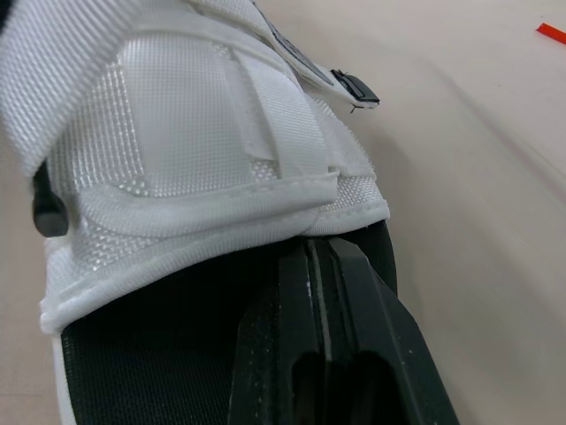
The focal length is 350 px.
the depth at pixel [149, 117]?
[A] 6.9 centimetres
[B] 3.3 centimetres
A
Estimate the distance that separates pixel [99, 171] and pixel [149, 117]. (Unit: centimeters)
1.4 centimetres
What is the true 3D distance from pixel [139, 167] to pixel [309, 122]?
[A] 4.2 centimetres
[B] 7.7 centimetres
A
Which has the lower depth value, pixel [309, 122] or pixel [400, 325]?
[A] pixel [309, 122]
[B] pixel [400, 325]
B
